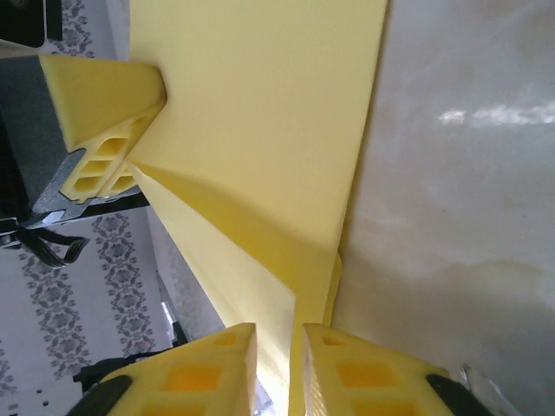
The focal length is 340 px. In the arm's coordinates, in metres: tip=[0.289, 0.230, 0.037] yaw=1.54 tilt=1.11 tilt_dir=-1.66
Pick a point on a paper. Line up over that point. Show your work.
Paper: at (261, 104)
Going straight down, the gripper lands at: (358, 311)
Error right in the picture ≈ -0.048 m
Error up in the picture ≈ 0.058 m
Picture right, in the arm's axes = (cos(yaw), sin(yaw)) = (cos(1.54), sin(1.54)) = (0.031, 1.000)
Picture up, in the arm's axes = (-sin(yaw), cos(yaw)) = (-1.000, 0.031)
Move = error right × picture right + error up × picture up = -0.048 × (0.031, 1.000) + 0.058 × (-1.000, 0.031) = (-0.059, -0.046) m
Target = tip + move = (0.289, 0.230) + (-0.059, -0.046) = (0.230, 0.184) m
Length of the move = √((-0.059)² + (-0.046)²) = 0.075 m
Already lined up (within 0.02 m)? 0.075 ≥ 0.02, so no
